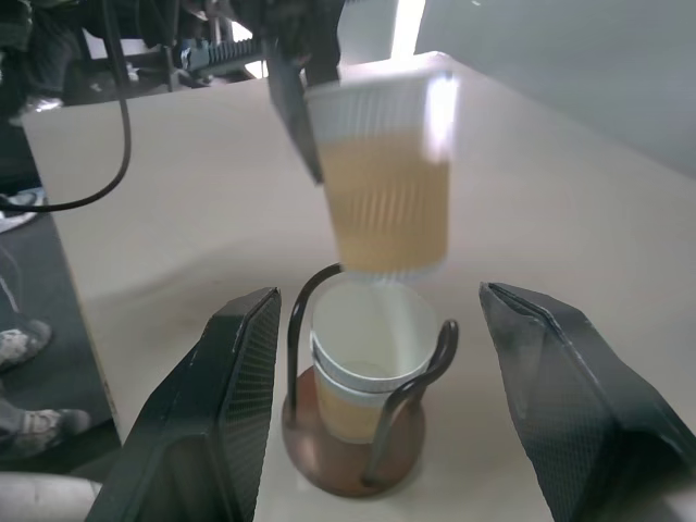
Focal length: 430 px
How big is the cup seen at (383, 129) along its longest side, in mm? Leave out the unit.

89

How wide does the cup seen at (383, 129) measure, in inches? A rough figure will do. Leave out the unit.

2

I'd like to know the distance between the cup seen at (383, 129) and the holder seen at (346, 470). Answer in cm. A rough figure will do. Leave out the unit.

22

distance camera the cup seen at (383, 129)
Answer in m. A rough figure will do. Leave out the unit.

0.17

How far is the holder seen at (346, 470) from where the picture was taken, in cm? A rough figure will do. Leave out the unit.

28

